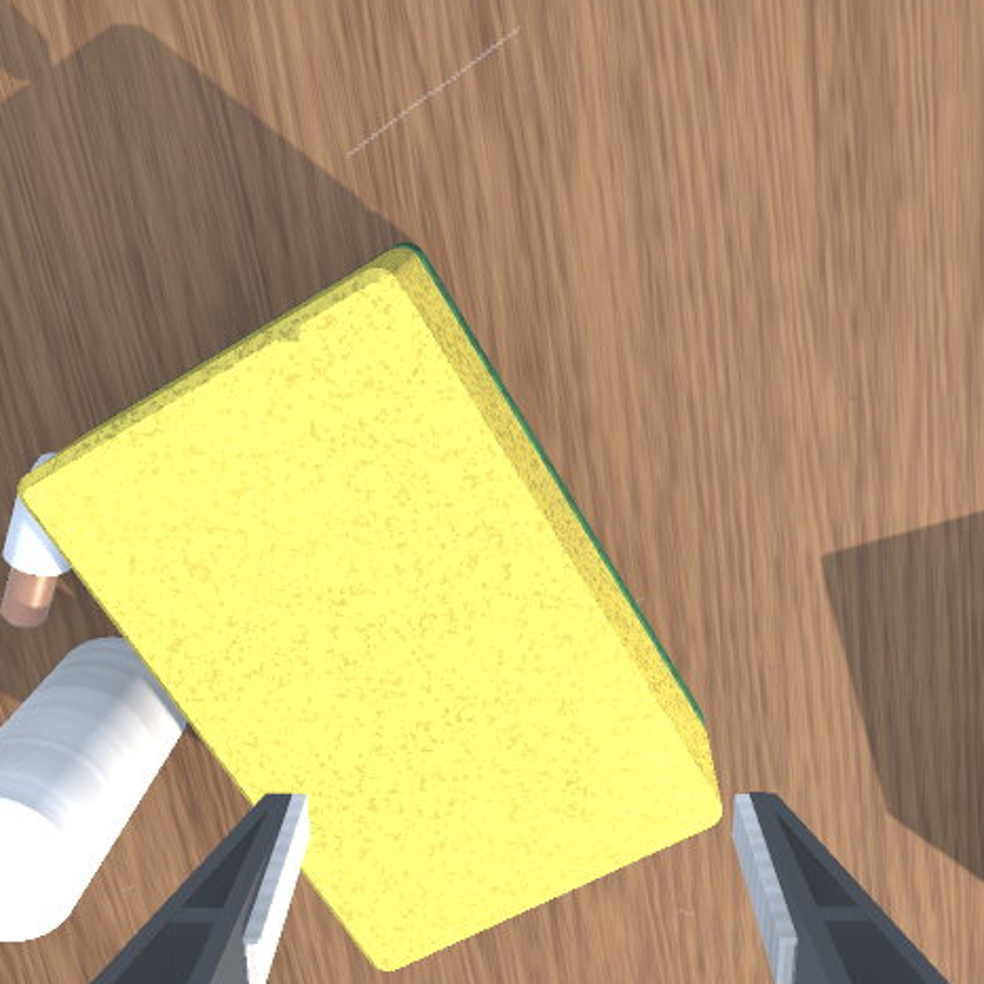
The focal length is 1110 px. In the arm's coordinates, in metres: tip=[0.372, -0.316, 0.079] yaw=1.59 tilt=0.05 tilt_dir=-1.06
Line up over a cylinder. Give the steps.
Cylinder: at (51, 795)
Going straight down, the gripper lands at: (534, 636)
Offset right in the picture ~ -0.077 m
Offset up in the picture ~ -0.022 m
Picture right, in the arm's axes = (cos(yaw), sin(yaw)) = (cos(1.59), sin(1.59)) = (-0.019, 1.000)
Picture up, in the arm's axes = (-sin(yaw), cos(yaw)) = (-1.000, -0.019)
Move = offset right * picture right + offset up * picture up = -0.077 * (-0.019, 1.000) + (-0.022) * (-1.000, -0.019) = (0.023, -0.077) m
Goal = tip + move = (0.372, -0.316) + (0.023, -0.077) = (0.395, -0.393) m
Length of the move = sqrt(0.023**2 + (-0.077)**2) = 0.080 m
Lined up to begin with (within 0.02 m)? 0.080 >= 0.02, so no
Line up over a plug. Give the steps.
Plug: at (30, 566)
Going straight down, the gripper lands at: (534, 636)
Offset right in the picture ~ -0.096 m
Offset up in the picture ~ 0.002 m
Picture right, in the arm's axes = (cos(yaw), sin(yaw)) = (cos(1.59), sin(1.59)) = (-0.019, 1.000)
Picture up, in the arm's axes = (-sin(yaw), cos(yaw)) = (-1.000, -0.019)
Move = offset right * picture right + offset up * picture up = -0.096 * (-0.019, 1.000) + 0.002 * (-1.000, -0.019) = (0.000, -0.096) m
Goal = tip + move = (0.372, -0.316) + (0.000, -0.096) = (0.372, -0.412) m
Length of the move = sqrt(0.000**2 + (-0.096)**2) = 0.096 m
Lined up to begin with (within 0.02 m)? 0.096 >= 0.02, so no
